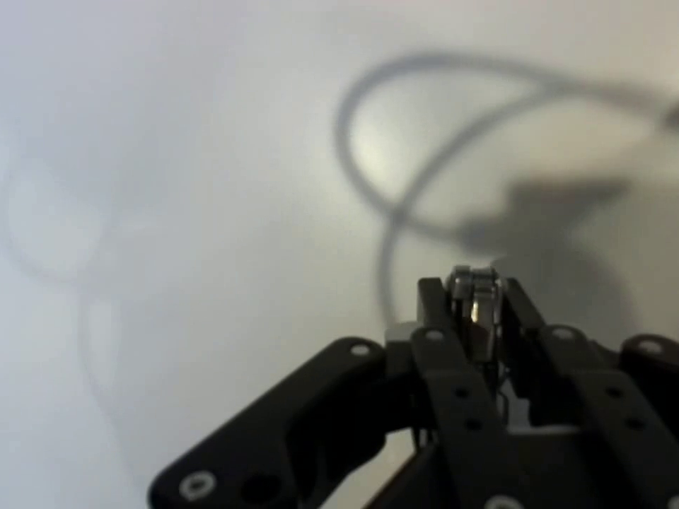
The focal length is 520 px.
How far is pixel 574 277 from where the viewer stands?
0.199m

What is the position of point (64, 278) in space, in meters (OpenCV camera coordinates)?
(-0.135, 0.012, 0.265)

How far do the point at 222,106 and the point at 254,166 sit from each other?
29mm

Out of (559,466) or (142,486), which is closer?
(559,466)

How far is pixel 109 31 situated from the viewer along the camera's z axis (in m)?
0.239

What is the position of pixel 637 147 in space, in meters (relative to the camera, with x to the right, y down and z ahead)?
(0.111, -0.040, 0.187)

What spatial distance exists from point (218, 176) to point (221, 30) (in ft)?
0.202

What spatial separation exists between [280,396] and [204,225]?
14.9 centimetres

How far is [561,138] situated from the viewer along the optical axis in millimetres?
194

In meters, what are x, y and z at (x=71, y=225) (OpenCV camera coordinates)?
(-0.129, -0.014, 0.259)

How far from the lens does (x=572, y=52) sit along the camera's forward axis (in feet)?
0.620

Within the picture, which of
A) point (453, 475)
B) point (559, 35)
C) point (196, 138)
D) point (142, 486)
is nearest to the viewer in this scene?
point (453, 475)

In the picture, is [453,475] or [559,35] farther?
[559,35]

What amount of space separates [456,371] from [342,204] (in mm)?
127

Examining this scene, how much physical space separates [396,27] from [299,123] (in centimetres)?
5.5

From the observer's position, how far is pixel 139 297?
254mm

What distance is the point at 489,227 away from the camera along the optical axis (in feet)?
0.674

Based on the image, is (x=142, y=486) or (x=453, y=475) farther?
(x=142, y=486)

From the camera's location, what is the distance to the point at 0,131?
10.28 inches

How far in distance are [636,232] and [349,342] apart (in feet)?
0.437

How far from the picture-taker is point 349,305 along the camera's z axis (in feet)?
0.741

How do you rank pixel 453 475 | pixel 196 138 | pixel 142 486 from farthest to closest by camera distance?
1. pixel 142 486
2. pixel 196 138
3. pixel 453 475

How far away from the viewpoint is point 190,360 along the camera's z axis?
0.824ft
